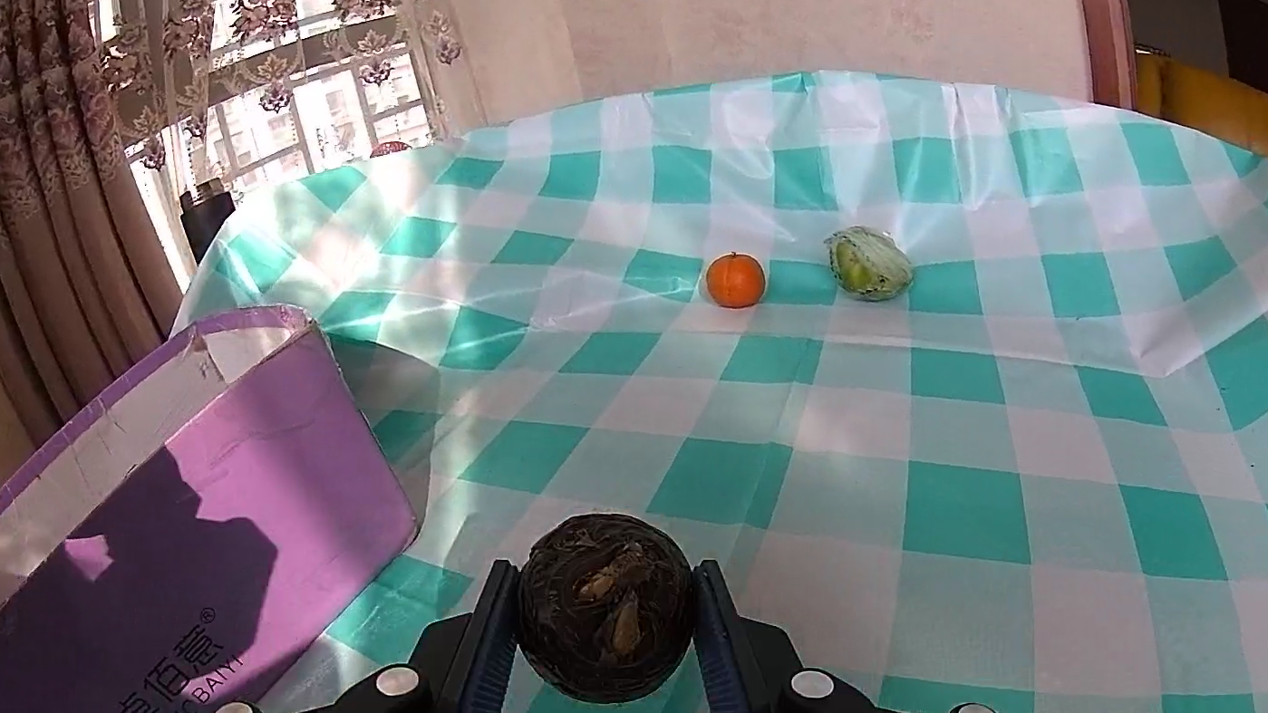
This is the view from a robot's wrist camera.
How much is the width of the small mandarin? (Unit: centimeters)

approximately 5 centimeters

Which is nearer to us in this shot, the dark brown round fruit or the box?

the dark brown round fruit

The small mandarin is how far from the camera? (Unit: centimeters)

approximately 39 centimeters

